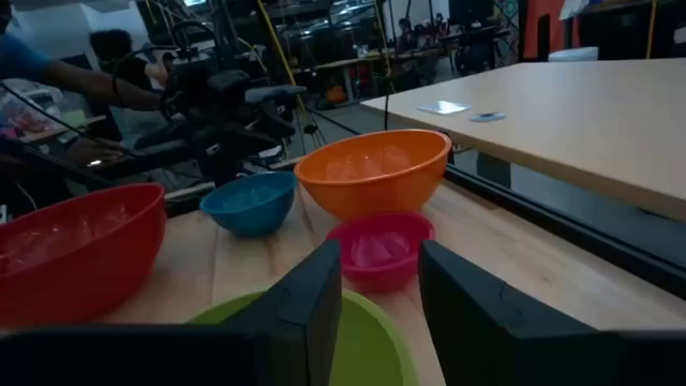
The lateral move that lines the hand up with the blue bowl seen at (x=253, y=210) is 142 mm to the left.
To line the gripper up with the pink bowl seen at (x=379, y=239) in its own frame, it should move 29 mm to the right and 137 mm down.
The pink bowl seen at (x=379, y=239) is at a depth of 406 mm.
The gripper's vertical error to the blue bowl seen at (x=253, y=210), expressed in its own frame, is 140 mm down.
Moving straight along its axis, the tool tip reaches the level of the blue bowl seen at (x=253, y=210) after 357 mm.
